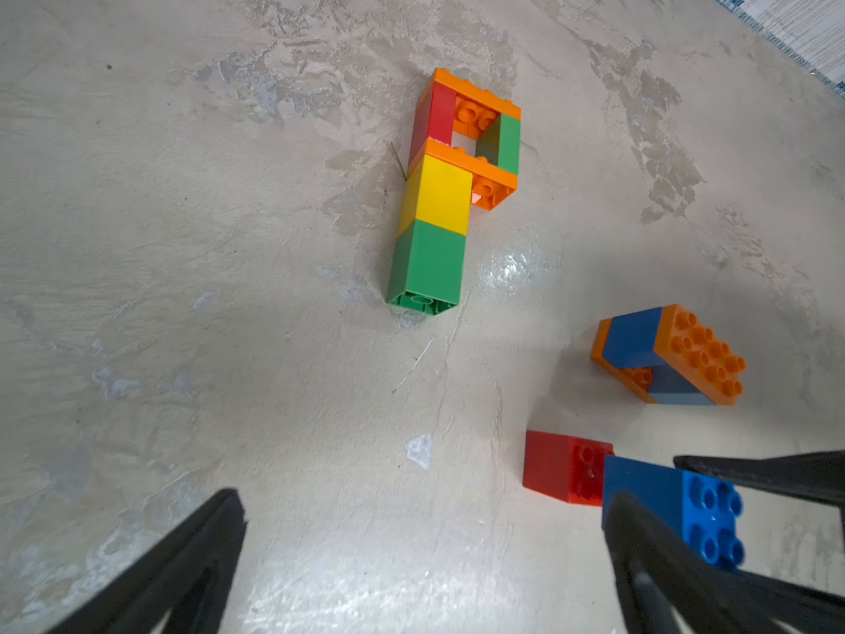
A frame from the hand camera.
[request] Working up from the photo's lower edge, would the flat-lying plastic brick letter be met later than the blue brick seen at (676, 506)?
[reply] Yes
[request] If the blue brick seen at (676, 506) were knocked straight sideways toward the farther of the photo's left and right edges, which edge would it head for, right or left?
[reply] Left
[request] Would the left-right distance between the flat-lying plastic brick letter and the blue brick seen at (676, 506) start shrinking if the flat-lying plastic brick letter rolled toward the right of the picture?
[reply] Yes
